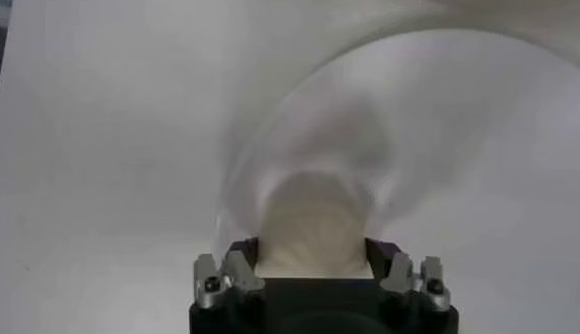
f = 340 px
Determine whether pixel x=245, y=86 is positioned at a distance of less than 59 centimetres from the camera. Yes
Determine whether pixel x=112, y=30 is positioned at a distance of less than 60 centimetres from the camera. Yes
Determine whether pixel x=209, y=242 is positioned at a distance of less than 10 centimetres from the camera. No
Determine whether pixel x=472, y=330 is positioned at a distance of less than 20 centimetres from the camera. No
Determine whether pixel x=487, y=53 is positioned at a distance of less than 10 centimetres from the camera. No
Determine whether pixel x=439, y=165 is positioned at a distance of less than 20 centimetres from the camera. No
